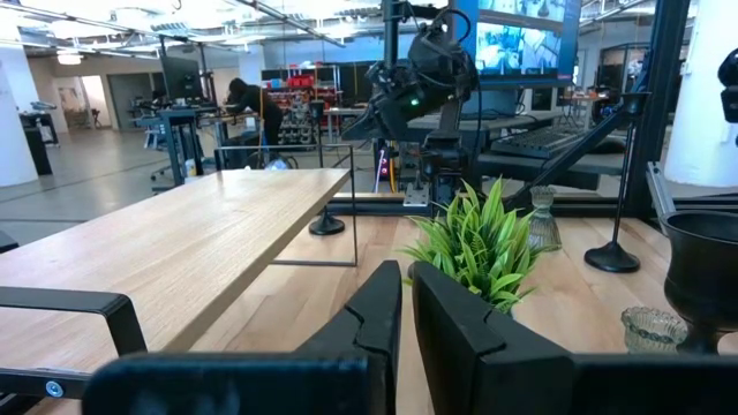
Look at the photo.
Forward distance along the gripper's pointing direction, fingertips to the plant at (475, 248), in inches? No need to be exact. 7 inches forward.
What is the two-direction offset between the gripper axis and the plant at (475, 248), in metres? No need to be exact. The alignment correction needed for the plant at (475, 248) in the gripper frame is 0.07 metres to the right and 0.07 metres down.
